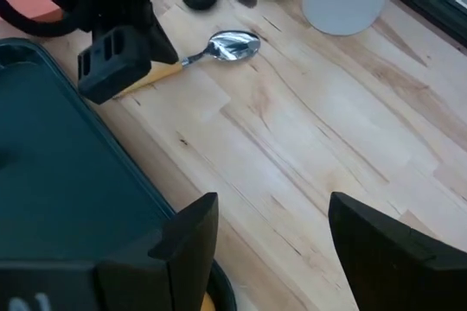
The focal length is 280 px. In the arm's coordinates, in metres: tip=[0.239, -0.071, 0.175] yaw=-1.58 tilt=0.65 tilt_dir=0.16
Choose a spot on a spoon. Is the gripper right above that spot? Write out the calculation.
Spoon: at (233, 44)
Going straight down, the gripper lands at: (279, 224)
Gap right in the picture ≈ -0.047 m
Gap up in the picture ≈ 0.210 m
Picture right, in the arm's axes = (cos(yaw), sin(yaw)) = (cos(-1.58), sin(-1.58)) = (-0.009, -1.000)
Picture up, in the arm's axes = (-sin(yaw), cos(yaw)) = (1.000, -0.009)
Move = gap right × picture right + gap up × picture up = -0.047 × (-0.009, -1.000) + 0.210 × (1.000, -0.009) = (0.210, 0.045) m
Goal = tip + move = (0.239, -0.071) + (0.210, 0.045) = (0.449, -0.026) m
Length of the move = √(0.210² + 0.045²) = 0.215 m
Lined up (within 0.02 m)? 0.215 ≥ 0.02, so no
